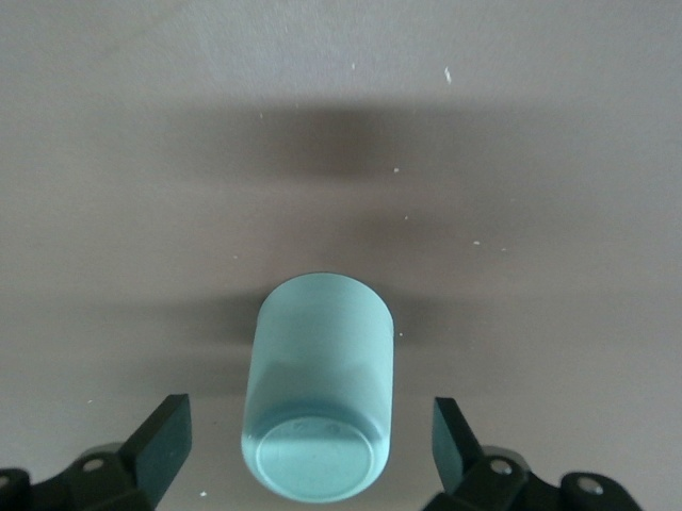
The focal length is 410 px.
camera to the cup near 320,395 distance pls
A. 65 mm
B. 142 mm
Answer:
B
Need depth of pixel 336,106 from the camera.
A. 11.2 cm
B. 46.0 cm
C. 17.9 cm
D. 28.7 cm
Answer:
C
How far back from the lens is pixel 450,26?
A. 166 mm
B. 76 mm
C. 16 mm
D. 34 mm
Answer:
A
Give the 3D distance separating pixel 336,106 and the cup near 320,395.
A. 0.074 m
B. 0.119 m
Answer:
B
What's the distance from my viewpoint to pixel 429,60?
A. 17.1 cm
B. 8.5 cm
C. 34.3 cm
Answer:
A
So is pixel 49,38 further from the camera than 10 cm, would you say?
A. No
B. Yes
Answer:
B
